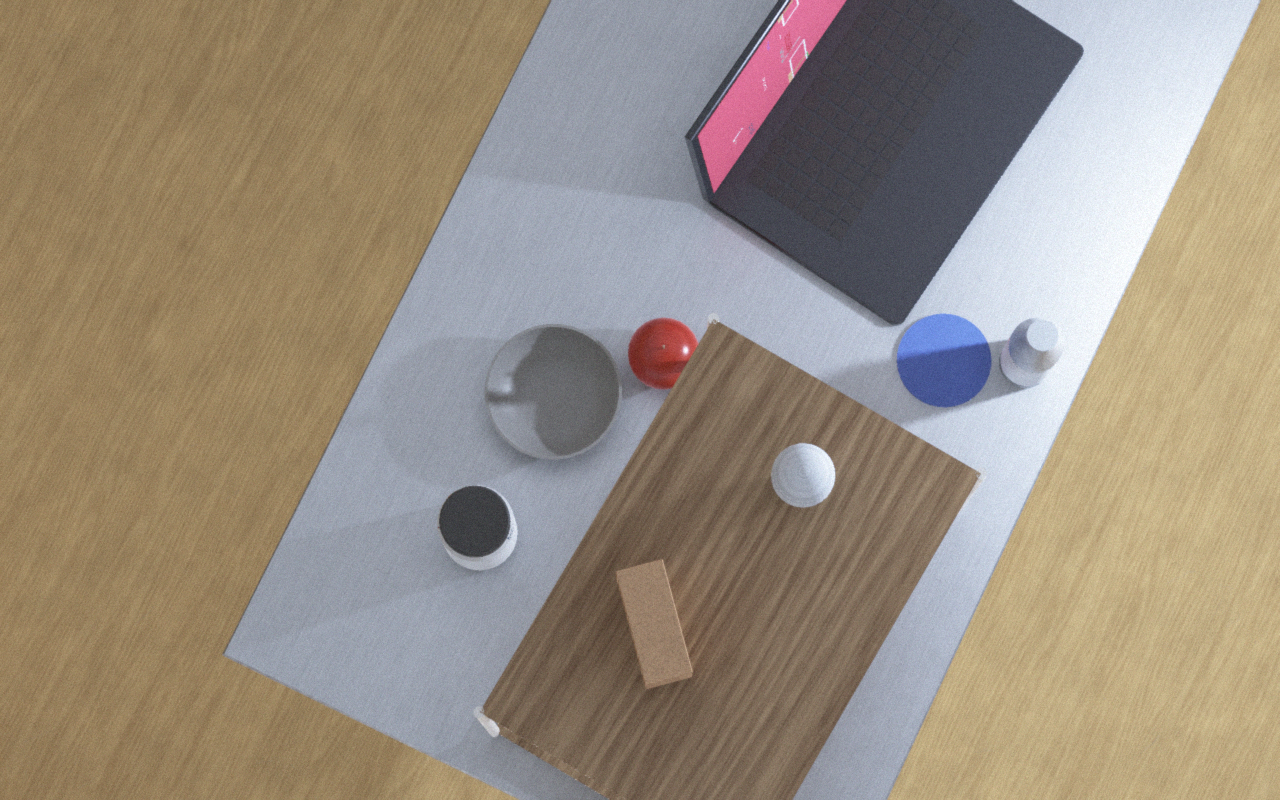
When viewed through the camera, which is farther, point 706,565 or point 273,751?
point 273,751

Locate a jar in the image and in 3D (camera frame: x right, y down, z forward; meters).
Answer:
[477, 527], at (-0.155, 0.121, 3.213)

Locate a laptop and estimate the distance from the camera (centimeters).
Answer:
[875,132], 336.8 centimeters

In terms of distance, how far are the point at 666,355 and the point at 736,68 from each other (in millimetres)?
298

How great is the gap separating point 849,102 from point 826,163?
66mm

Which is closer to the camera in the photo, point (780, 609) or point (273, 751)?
point (780, 609)

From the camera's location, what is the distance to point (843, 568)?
301.4cm

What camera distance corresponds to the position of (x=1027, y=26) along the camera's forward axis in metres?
3.384

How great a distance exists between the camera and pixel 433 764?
410.1 centimetres

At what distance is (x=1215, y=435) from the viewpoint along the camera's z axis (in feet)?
13.649

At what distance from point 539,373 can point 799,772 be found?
0.556m

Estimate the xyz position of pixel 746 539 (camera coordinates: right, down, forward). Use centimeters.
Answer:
(9.5, 12.5, 301.8)

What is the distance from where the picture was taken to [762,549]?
118.76 inches

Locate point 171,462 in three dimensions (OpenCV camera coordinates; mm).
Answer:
(-578, 77, 4159)

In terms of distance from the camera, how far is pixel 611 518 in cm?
302.1

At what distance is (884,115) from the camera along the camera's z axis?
3370 mm

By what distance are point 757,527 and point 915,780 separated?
115.4cm

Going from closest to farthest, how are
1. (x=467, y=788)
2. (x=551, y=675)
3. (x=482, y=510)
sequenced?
(x=551, y=675), (x=482, y=510), (x=467, y=788)

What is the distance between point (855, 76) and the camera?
11.075 ft
